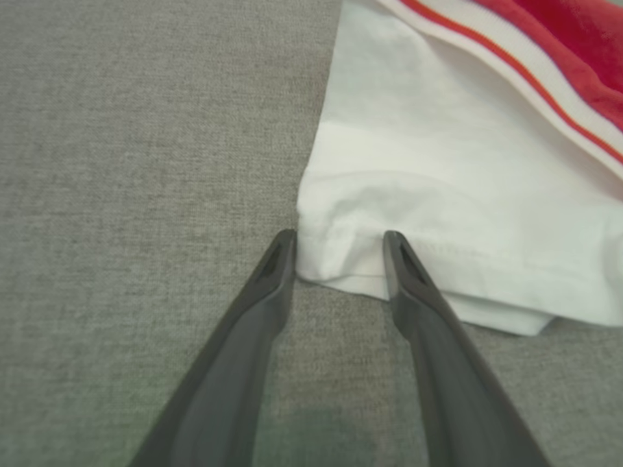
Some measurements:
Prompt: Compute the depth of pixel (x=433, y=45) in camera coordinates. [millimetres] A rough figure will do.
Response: Close to 106 millimeters.

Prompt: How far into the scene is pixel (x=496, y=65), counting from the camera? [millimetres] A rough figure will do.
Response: 104 millimeters or so.

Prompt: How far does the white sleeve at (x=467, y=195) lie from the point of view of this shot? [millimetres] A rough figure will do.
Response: Somewhere near 110 millimeters.

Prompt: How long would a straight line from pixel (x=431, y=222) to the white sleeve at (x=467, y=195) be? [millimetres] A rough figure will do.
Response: Estimated: 20 millimeters.

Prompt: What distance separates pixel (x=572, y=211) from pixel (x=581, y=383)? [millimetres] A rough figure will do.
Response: Around 57 millimeters.

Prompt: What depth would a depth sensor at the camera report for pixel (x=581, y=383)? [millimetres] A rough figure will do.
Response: The depth is 92 millimeters.

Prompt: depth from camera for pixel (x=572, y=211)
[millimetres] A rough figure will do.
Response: Roughly 105 millimeters from the viewpoint.

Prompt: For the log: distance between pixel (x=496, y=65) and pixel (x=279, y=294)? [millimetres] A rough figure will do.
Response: ~106 millimeters

